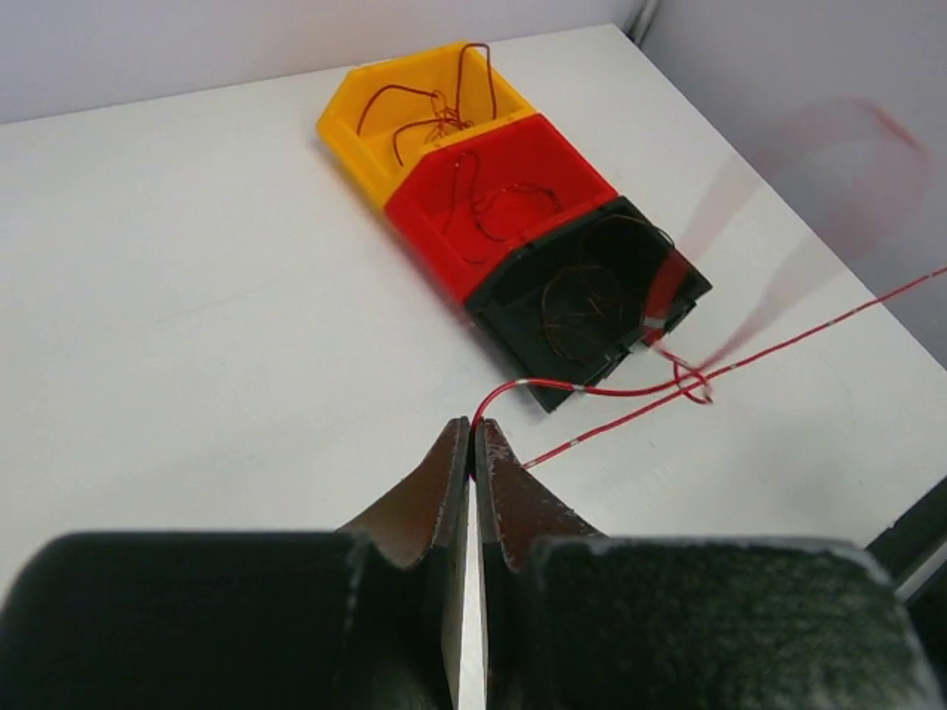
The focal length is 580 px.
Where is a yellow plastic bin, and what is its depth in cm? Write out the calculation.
Position in the image: (400, 110)
Endpoints: (337, 156), (489, 63)
Apparent span = sqrt((489 - 337)^2 + (156 - 63)^2) = 178 px
Physical span ≈ 18.2 cm
Depth = focal length * physical span / apparent span = 580 * 18.2 / 178 = 59.3 cm
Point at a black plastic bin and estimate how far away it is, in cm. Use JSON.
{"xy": [560, 303], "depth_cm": 55.0}
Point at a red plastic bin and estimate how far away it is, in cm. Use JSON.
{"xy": [489, 193], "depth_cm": 58.7}
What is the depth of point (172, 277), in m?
0.485
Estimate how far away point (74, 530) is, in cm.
38.1
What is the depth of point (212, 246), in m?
0.508
